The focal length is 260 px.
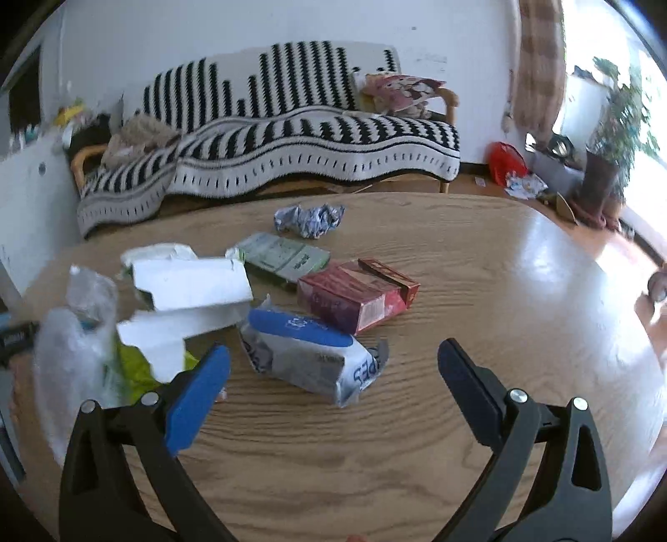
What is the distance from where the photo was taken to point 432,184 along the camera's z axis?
3.212 feet

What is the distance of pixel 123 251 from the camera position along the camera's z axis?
0.312 m

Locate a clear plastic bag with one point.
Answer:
(75, 334)

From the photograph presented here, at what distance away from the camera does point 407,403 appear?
15.6cm

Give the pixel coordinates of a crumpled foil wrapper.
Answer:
(309, 219)

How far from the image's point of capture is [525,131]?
1.555m

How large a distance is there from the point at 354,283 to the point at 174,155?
2.886 ft

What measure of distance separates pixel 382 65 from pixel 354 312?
4.841 ft

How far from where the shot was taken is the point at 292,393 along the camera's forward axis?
16.5 centimetres

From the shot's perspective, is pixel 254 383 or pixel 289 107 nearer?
pixel 254 383

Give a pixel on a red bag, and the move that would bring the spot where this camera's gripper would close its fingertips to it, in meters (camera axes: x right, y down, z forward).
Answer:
(506, 161), offset (1.369, -0.934, 1.432)

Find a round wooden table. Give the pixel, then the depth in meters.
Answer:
[458, 259], 0.273 meters

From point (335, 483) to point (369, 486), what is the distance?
0.021 metres

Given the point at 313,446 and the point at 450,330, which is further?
the point at 450,330

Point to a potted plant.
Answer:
(612, 142)

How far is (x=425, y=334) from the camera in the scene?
0.199m

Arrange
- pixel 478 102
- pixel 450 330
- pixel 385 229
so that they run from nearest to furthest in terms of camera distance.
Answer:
1. pixel 450 330
2. pixel 385 229
3. pixel 478 102

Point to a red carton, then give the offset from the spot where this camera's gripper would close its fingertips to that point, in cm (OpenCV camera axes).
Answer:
(354, 296), offset (1.2, -2.1, 4.1)

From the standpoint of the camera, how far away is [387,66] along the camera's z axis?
1.040 meters

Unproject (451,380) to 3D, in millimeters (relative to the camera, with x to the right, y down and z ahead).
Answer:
(48, 44, 91)

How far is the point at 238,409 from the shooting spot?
15.4cm

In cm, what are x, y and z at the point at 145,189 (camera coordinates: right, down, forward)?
(-67.2, -29.9, 68.7)

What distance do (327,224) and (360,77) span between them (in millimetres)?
1216
